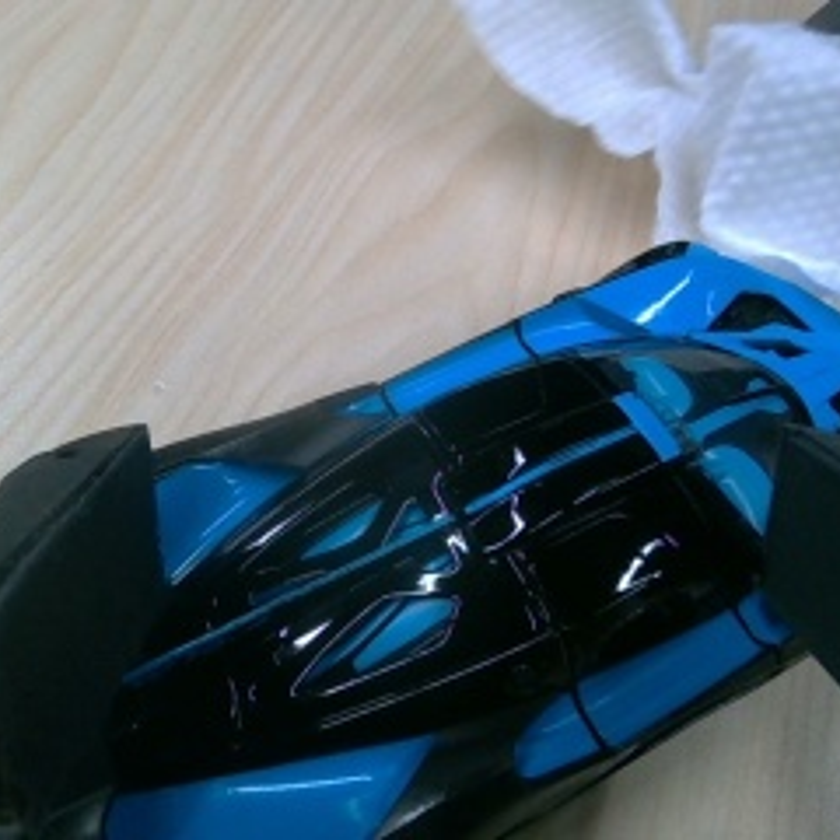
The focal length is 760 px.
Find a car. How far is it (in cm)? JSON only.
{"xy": [467, 607], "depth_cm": 9.2}
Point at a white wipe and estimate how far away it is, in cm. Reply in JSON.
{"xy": [792, 190], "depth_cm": 14.9}
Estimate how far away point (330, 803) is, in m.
0.085
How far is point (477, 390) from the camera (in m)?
0.108
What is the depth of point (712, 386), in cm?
10.8
